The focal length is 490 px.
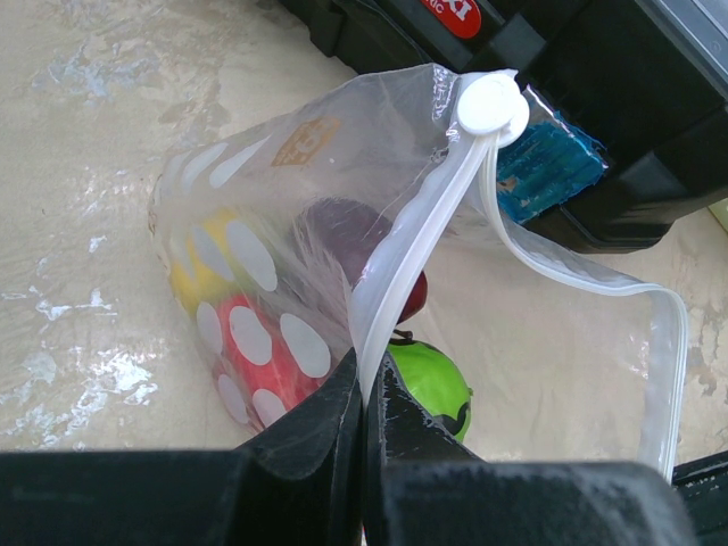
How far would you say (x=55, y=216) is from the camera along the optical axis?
330mm

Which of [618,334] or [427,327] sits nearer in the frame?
[427,327]

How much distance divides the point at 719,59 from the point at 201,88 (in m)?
0.33

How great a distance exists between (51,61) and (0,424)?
0.24 m

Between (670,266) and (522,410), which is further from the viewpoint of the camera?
(670,266)

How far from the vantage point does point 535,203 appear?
0.31 meters

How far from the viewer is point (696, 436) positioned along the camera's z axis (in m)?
0.42

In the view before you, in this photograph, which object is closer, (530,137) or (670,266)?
(530,137)

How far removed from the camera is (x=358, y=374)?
0.382 feet

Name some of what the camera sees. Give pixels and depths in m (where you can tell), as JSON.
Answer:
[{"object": "white slider", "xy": [491, 105], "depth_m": 0.114}, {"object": "white zipper strip", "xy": [425, 245]}]

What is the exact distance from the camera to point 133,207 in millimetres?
343

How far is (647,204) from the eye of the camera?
0.861 ft

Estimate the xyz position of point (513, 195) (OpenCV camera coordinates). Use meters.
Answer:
(0.098, -0.051, 0.314)

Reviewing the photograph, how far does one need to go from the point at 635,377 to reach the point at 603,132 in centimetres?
24.9

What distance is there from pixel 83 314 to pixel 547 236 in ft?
1.01

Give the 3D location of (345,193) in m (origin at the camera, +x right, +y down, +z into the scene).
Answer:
(-0.005, -0.024, 0.149)

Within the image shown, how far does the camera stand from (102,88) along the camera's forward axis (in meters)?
0.35

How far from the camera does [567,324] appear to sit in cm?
40.5
